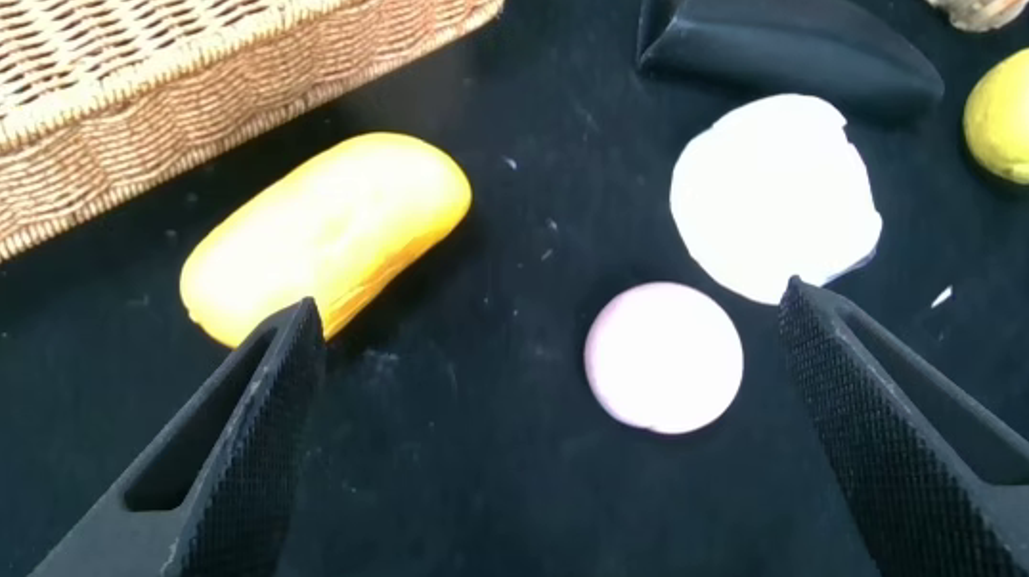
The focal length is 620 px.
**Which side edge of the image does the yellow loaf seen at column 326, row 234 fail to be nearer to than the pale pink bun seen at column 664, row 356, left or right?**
right

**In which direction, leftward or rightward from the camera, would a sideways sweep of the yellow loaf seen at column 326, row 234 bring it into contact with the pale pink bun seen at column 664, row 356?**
rightward

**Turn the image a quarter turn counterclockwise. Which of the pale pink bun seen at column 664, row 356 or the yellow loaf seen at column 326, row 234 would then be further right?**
the pale pink bun

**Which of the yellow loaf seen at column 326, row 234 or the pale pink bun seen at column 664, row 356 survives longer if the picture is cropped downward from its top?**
the pale pink bun

